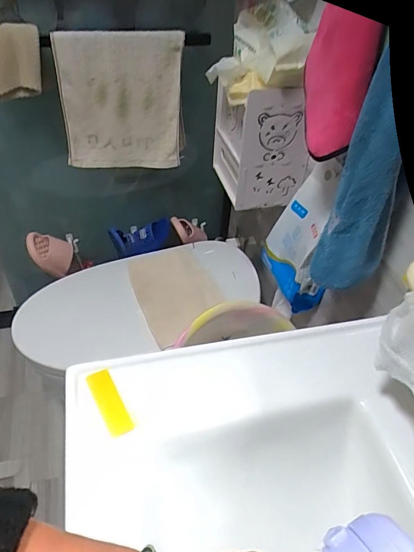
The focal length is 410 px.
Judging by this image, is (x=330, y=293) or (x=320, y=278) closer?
(x=320, y=278)

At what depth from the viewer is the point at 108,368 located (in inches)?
20.89

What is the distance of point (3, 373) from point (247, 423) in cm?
132.9

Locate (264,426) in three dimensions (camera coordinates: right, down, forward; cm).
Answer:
(7.2, 18.9, 52.0)

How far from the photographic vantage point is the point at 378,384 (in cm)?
54.3

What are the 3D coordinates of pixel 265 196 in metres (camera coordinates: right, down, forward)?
(0.128, -0.174, 0.911)

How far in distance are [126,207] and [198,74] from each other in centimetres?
67.5

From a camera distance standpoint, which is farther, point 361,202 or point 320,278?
point 320,278

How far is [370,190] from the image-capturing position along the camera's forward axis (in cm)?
55.3

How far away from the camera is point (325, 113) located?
603 millimetres

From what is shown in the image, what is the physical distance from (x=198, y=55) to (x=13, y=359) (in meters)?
1.234

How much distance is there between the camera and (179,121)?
1162 millimetres

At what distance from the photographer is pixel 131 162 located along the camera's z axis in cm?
121.7

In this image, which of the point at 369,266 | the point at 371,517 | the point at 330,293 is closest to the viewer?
the point at 371,517

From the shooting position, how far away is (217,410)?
0.516m

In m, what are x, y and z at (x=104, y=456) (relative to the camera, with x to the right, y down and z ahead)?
(-0.114, 0.202, 0.463)

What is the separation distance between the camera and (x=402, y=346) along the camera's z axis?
447mm

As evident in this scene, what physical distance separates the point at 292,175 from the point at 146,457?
64.6 cm

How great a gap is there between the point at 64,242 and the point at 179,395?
978 millimetres

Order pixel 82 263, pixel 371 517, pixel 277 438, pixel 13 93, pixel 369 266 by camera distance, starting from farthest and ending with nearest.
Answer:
pixel 82 263
pixel 13 93
pixel 369 266
pixel 277 438
pixel 371 517

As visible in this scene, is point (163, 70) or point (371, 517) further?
point (163, 70)

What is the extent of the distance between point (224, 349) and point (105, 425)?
0.180 metres

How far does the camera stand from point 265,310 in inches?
37.29
